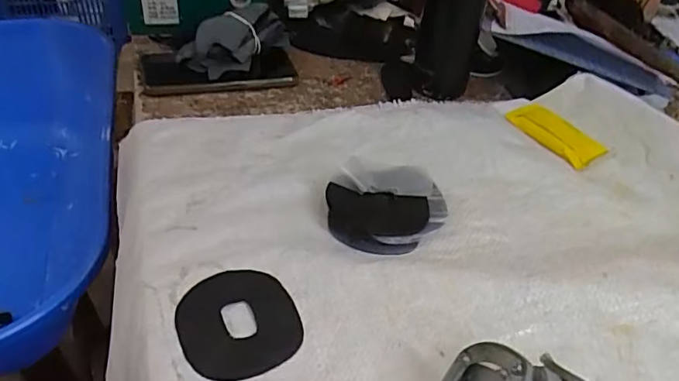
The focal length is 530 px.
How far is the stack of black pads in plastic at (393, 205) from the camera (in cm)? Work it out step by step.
Endpoints: (326, 213), (448, 213)
True size ≈ 9.8 cm
Apparent size = 448 − 326 = 122 px
Distance = focal length × true size ÷ apparent size = 530 × 9.8 ÷ 122 = 42.6 cm
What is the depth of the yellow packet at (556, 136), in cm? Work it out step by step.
Endpoints: (518, 107), (593, 160)
True size ≈ 9.5 cm
Apparent size = √((593 − 518)² + (160 − 107)²) = 92 px
Distance = focal length × true size ÷ apparent size = 530 × 9.5 ÷ 92 = 54.7 cm
